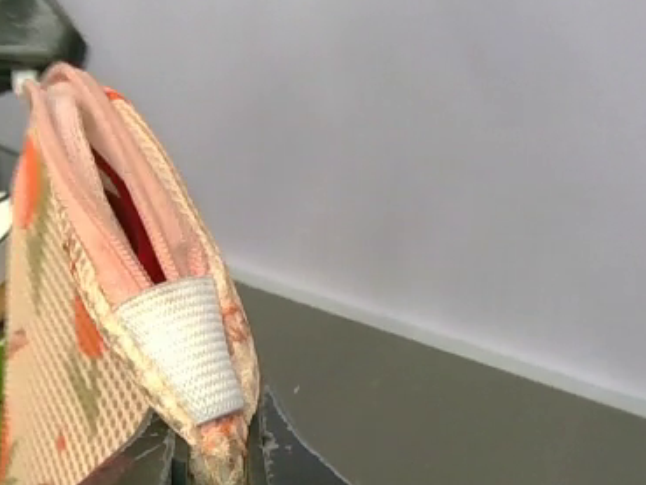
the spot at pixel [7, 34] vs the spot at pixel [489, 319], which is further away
The spot at pixel [489, 319] is further away.
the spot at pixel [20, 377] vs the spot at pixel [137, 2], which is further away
The spot at pixel [137, 2] is further away.
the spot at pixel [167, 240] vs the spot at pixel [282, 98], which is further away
The spot at pixel [282, 98] is further away.
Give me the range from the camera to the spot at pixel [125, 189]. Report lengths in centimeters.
I'd say 13.0 cm.
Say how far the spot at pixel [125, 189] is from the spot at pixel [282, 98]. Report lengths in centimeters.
57.8 cm
